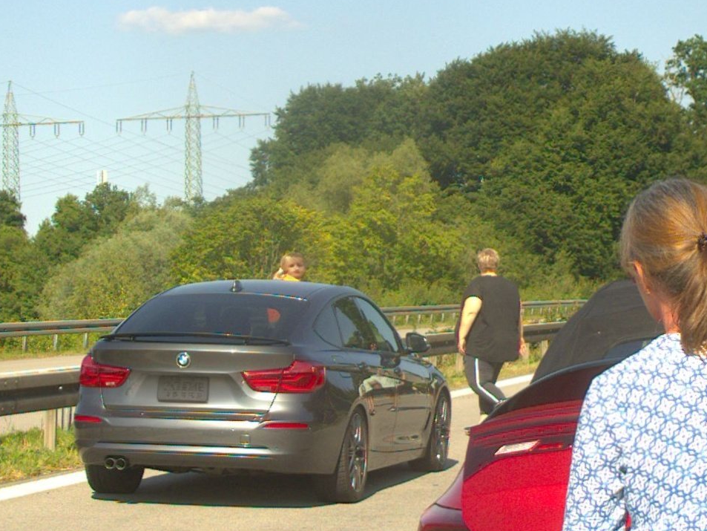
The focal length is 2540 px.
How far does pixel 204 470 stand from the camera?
670 inches

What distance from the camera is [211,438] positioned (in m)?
16.0

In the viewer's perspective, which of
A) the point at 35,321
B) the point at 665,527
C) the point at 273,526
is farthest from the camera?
the point at 35,321

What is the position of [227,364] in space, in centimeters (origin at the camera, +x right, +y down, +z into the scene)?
(-80, 62, 1617)

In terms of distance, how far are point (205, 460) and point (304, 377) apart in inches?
32.2

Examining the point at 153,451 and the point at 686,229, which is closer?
the point at 686,229

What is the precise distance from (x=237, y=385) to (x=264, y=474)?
3.06ft

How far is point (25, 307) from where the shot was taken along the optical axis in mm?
63948

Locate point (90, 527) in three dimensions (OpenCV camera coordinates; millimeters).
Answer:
(-1554, 1538, 14993)

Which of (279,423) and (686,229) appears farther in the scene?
(279,423)

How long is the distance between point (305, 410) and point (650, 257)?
12174 mm

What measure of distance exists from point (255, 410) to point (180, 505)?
36.5 inches

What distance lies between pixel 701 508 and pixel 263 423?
1240 centimetres

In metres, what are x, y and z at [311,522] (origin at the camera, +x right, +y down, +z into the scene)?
(-0.26, 1.58, 15.71)

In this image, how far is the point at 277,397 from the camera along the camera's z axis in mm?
16091

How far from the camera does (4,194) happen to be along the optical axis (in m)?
73.7

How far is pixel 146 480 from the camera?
53.4 feet

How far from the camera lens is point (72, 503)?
649 inches

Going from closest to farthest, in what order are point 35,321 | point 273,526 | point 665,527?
point 665,527 < point 273,526 < point 35,321

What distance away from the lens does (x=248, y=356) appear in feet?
53.1

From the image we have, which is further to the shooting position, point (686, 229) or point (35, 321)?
point (35, 321)

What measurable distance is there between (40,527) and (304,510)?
207 cm

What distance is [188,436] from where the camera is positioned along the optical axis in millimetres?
16131
